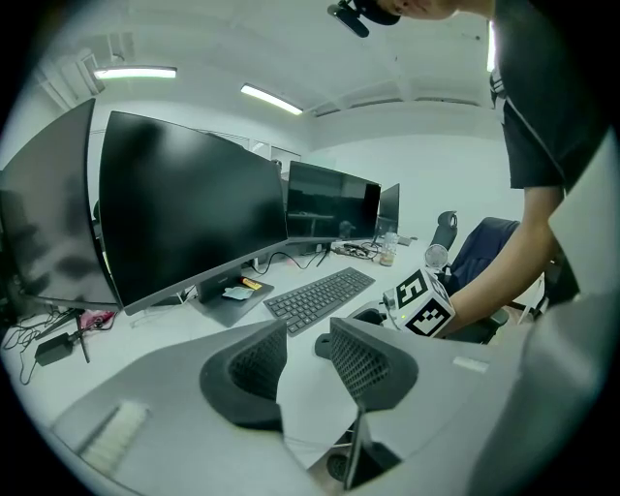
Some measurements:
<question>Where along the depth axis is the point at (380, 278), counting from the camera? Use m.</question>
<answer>about 0.61 metres</answer>
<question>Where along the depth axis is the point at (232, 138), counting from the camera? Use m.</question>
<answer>about 2.23 metres</answer>
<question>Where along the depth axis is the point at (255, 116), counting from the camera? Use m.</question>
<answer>about 2.34 metres</answer>
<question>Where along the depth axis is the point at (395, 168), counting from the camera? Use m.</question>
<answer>about 2.32 metres</answer>
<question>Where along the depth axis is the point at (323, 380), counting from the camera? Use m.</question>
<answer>about 0.20 metres</answer>
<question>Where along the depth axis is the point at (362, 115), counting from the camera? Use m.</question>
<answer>about 2.50 metres</answer>
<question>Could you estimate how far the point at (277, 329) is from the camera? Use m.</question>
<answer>about 0.10 metres</answer>
